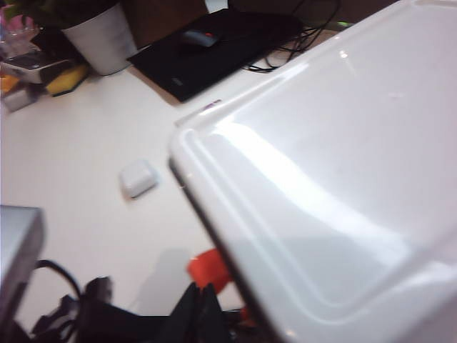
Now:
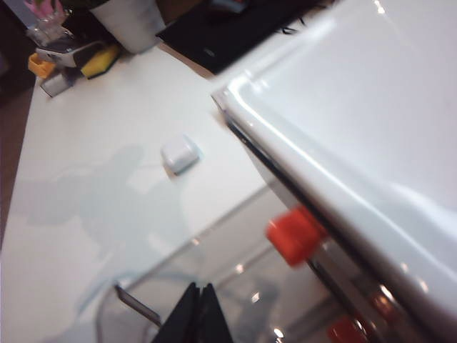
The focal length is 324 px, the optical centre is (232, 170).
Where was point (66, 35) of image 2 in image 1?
[33, 51]
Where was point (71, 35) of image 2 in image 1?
[40, 51]
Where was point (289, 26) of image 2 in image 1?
[255, 65]
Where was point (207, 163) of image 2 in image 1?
[165, 189]
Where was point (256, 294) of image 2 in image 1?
hidden
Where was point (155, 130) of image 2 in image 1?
[116, 153]
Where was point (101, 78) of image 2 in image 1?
[66, 97]
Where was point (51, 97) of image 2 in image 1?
[10, 112]
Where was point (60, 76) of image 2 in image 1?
[23, 91]
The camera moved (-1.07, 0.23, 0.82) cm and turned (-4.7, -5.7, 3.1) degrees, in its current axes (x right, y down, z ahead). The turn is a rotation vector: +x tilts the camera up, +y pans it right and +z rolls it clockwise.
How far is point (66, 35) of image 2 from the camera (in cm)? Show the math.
Match in image 1: (33, 51)
Lens distortion: small
Corrected for the turn = (33, 51) rotated by (4.7, 5.7, -3.1) degrees = (63, 37)
Shift in x = 63 - 66 = -3 px, too small to triangulate
Estimated depth ≈ 101.1 cm
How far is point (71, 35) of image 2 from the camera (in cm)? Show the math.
Match in image 1: (40, 51)
Lens distortion: small
Corrected for the turn = (40, 51) rotated by (4.7, 5.7, -3.1) degrees = (69, 37)
Shift in x = 69 - 71 = -2 px, too small to triangulate
Estimated depth ≈ 100.3 cm
